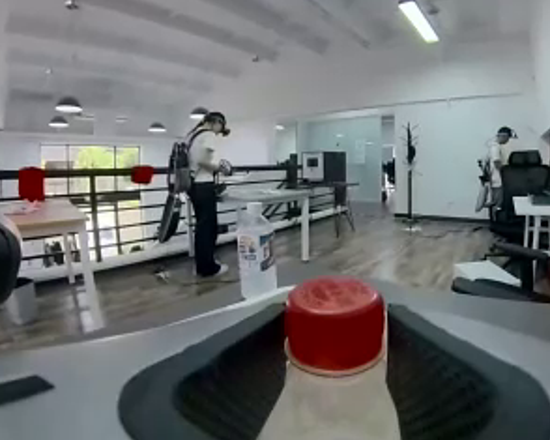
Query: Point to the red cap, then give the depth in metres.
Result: (337, 326), 0.09m
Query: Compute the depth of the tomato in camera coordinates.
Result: There isn't a tomato in this view.
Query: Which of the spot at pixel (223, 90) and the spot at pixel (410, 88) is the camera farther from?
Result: the spot at pixel (223, 90)
